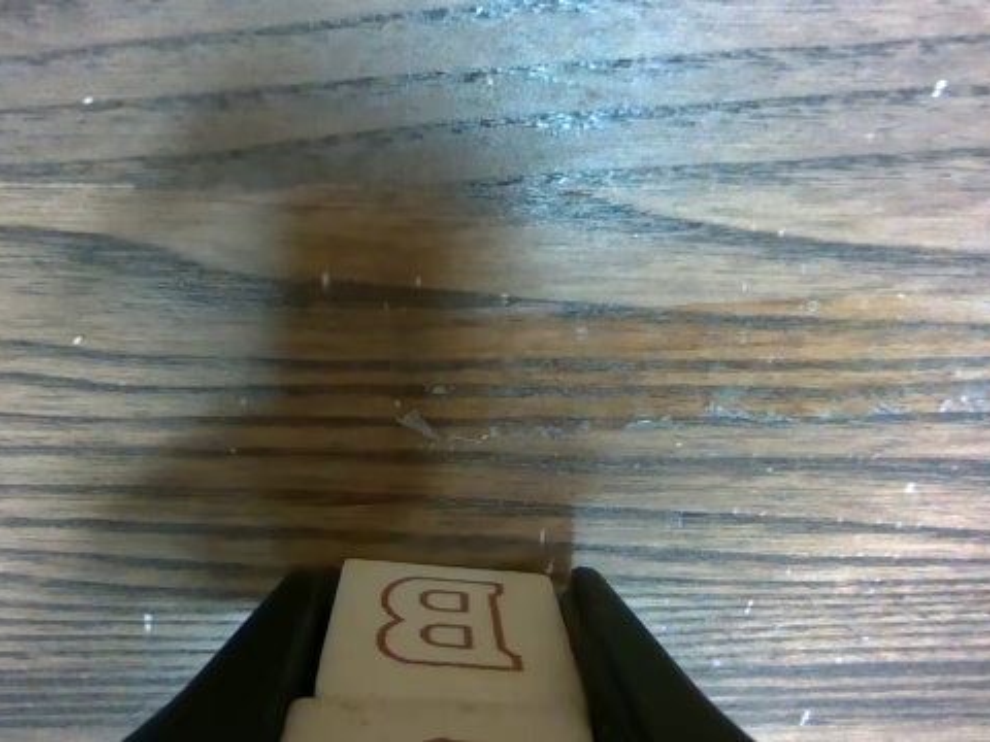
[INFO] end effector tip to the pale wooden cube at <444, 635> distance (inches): 0.5
